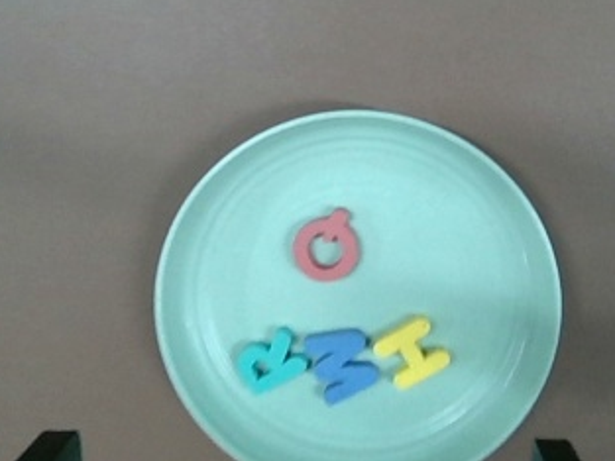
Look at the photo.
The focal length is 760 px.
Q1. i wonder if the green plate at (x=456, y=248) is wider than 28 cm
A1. no

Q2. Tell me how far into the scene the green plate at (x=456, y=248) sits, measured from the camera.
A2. I'd say 38.8 cm.

